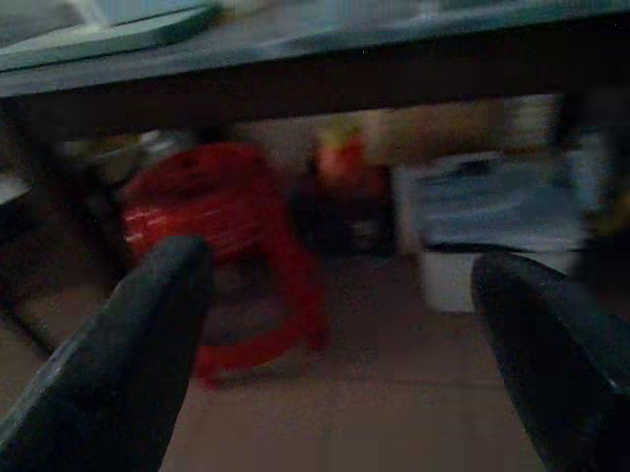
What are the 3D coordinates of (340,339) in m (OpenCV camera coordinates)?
(0.050, 0.255, 0.977)

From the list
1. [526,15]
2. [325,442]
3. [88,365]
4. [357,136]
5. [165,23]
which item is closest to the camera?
[88,365]

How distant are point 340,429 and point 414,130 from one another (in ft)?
2.285

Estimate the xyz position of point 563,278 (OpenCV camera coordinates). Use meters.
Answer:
(0.048, 0.008, 0.078)

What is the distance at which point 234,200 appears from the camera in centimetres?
71.9

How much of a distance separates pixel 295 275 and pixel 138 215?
0.324m

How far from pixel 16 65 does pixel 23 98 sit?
0.044 m

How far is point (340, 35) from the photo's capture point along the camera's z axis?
1.329 ft

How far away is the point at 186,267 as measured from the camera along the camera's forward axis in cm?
8.2

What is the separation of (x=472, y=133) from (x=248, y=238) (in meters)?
0.590

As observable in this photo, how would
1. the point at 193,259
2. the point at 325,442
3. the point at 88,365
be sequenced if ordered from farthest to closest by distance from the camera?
1. the point at 325,442
2. the point at 193,259
3. the point at 88,365

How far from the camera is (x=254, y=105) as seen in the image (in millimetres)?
509

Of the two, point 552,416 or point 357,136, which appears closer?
point 552,416

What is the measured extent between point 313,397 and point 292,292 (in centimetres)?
24.1

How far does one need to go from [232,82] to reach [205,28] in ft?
0.427

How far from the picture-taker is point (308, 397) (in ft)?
2.863

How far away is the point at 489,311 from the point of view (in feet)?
0.314

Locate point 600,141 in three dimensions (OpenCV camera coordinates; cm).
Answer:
(63.5, -21.5, 89.1)

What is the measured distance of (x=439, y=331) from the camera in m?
0.954

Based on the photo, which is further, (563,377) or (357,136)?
(357,136)

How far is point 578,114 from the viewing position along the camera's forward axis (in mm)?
935

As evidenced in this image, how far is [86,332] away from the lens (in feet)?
0.205

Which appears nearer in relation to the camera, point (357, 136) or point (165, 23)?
point (165, 23)
